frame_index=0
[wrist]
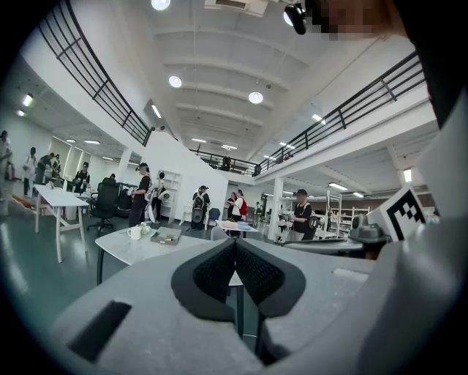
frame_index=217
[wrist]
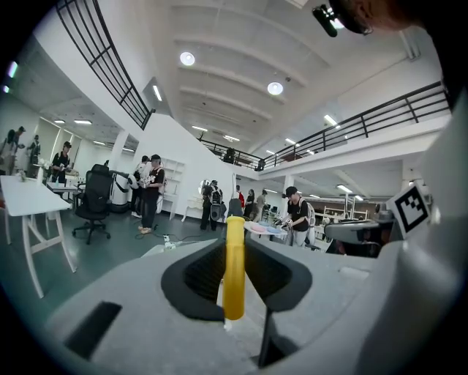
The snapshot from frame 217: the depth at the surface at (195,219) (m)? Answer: Around 3.86 metres.
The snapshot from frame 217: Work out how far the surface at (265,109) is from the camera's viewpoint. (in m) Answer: Around 5.58 metres.
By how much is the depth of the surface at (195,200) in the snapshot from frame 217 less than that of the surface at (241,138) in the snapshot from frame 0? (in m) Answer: 4.68 metres.
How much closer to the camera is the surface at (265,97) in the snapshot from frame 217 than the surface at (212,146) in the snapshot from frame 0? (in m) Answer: 4.73 metres.
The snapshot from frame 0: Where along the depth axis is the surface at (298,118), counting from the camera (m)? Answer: Around 4.94 metres.
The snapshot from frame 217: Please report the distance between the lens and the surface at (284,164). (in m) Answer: Around 4.23 metres.
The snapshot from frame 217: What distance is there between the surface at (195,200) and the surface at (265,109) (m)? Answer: Around 6.17 metres.
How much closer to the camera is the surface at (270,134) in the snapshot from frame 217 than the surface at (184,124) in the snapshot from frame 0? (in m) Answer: 1.01 metres.
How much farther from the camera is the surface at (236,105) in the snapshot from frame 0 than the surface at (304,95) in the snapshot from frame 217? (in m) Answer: 2.04 metres.
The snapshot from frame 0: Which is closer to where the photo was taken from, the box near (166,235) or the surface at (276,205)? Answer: The box near (166,235).
